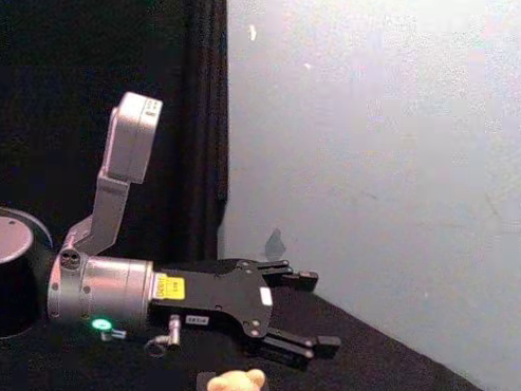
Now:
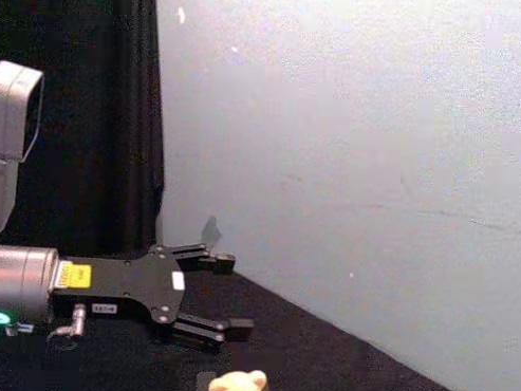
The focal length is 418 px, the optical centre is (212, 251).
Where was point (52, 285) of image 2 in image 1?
[150, 296]
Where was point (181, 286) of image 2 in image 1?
[269, 302]
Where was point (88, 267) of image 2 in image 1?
[181, 280]
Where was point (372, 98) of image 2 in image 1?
[457, 117]
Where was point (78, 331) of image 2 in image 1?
[175, 340]
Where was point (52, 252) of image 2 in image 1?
[150, 264]
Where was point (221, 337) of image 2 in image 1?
[310, 354]
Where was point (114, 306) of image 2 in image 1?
[206, 319]
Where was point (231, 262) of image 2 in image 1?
[315, 279]
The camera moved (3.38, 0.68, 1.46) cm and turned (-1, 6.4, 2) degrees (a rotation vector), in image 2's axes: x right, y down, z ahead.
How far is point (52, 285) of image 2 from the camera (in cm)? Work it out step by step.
Same point in image 1: (150, 296)
Lens distortion: small
Without the rotation = (150, 296) rotated by (1, -6.4, -2) degrees = (103, 293)
Shift in x = 103 - 52 = 51 px
Pixels from centre = 103 - 212 = -109 px
Depth = (focal length · move right - pixels from centre · move ahead) / shift = (418 · 3.38 - (-109) · 1.46) / 51 = (1412.84 - (-159.14)) / 51 = 1571.98 / 51 = 30.8 cm
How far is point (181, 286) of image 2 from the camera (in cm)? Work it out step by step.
Same point in image 1: (269, 302)
Lens distortion: small
Without the rotation = (269, 302) rotated by (1, -6.4, -2) degrees = (223, 293)
Shift in x = 223 - 181 = 42 px
Pixels from centre = 223 - 212 = 11 px
Depth = (focal length · move right - pixels from centre · move ahead) / shift = (418 · 3.38 - 11 · 1.46) / 42 = (1412.84 - 16.06) / 42 = 1396.78 / 42 = 33.3 cm
